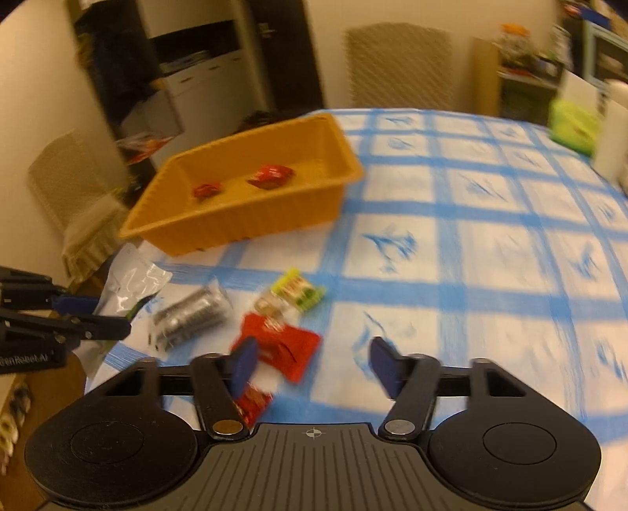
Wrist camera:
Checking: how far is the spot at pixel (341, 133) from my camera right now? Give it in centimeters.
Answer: 33.2 centimeters
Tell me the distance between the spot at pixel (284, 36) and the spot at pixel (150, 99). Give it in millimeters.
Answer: 1568 millimeters
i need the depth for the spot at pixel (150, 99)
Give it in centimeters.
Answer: 171.6 centimeters
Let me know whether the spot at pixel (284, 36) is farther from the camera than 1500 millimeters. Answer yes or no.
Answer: Yes
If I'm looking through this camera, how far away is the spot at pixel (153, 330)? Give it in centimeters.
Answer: 23.9 centimeters
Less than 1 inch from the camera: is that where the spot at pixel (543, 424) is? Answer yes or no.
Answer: No
